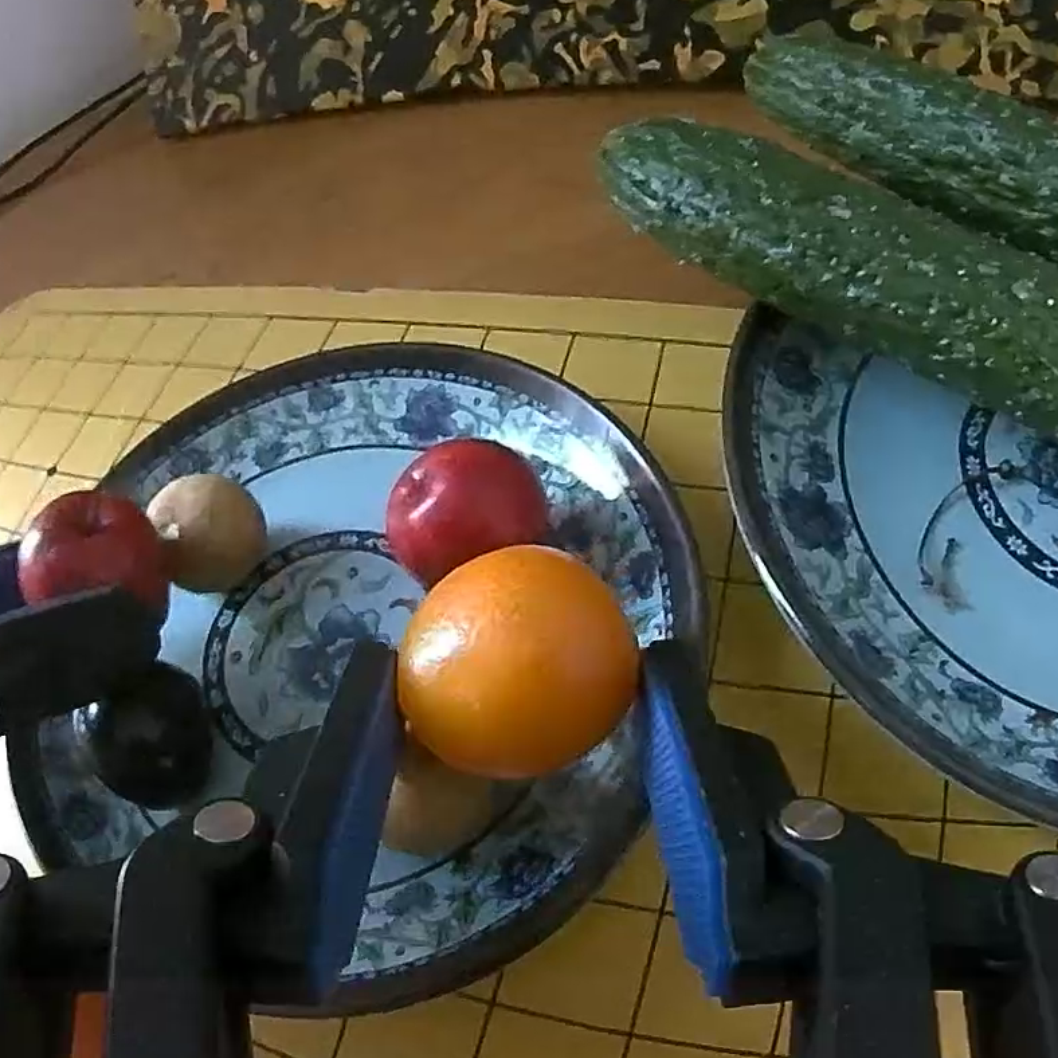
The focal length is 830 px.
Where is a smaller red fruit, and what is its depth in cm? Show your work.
Location: (463, 506)
Endpoints: (384, 533), (536, 476)
Apparent span = √((536 - 384)² + (533 - 476)²) = 162 px
Actual span ≈ 3.0 cm
Depth = focal length × actual span / apparent span = 830 × 3.0 / 162 = 15.4 cm
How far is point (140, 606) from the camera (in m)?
0.129
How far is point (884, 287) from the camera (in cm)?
14.4
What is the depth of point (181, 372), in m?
0.231
